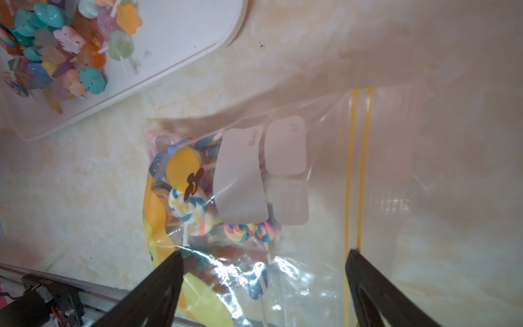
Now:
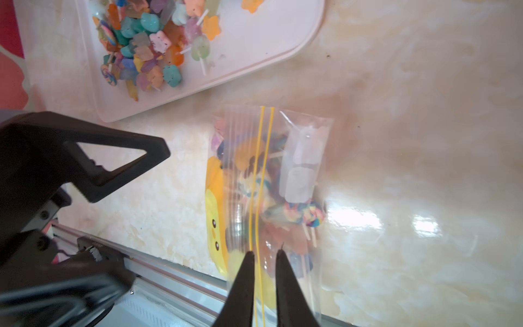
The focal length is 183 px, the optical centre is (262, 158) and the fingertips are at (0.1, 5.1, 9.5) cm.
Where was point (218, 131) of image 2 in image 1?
[152, 143]
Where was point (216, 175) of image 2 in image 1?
[150, 197]
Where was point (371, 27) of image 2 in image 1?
[303, 9]
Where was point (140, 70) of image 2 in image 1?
[52, 76]
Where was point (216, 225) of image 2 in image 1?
[153, 257]
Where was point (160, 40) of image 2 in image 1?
[68, 38]
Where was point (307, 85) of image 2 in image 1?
[244, 81]
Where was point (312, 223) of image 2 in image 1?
[263, 238]
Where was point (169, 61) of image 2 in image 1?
[85, 63]
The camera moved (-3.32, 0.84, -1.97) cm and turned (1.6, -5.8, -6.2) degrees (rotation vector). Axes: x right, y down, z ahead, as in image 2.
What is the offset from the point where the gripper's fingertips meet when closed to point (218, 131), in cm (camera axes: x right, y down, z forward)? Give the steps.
In image 1: (152, 143)
Lens distortion: small
Without the rotation = (152, 143) rotated by (-1.6, 5.8, 6.2) degrees = (178, 139)
Disparity in x = 178 - 218 = -40 px
Pixels from centre = 178 - 262 = -84 px
Depth = (focal length * move right - pixels from centre * move ahead) / disparity = (183 * (-3.32) - (-84) * (-1.97)) / (-40) = (-607.56 - 165.48) / (-40) = -773.04 / (-40) = 19.3 cm
Right of the camera ≈ -4.6 cm
Down from the camera ≈ -2.6 cm
Offset = (right, down, depth) - fingertips = (-4.6, -2.6, 19.3) - (0.1, 5.1, 9.5) = (-4.7, -7.7, 9.8) cm
If I closed now, would that point be between the fingertips? no
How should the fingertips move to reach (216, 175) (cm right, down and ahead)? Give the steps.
In image 1: (150, 197)
Lens distortion: small
Without the rotation = (150, 197) rotated by (-1.6, 5.8, 6.2) degrees = (170, 189)
Disparity in x = 170 - 216 = -46 px
Pixels from centre = 170 - 262 = -92 px
Depth = (focal length * move right - pixels from centre * move ahead) / disparity = (183 * (-3.32) - (-92) * (-1.97)) / (-46) = (-607.56 - 181.24) / (-46) = -788.8 / (-46) = 17.1 cm
Right of the camera = (x - centre x) * depth / focal length = (216 - 262) * 17.1 / 183 = -4.3 cm
Down from the camera = (y - centre y) * depth / focal length = (175 - 158) * 17.1 / 183 = 1.6 cm
Offset = (right, down, depth) - fingertips = (-4.3, 1.6, 17.1) - (0.1, 5.1, 9.5) = (-4.4, -3.5, 7.6) cm
If I closed now, would that point be between the fingertips? no
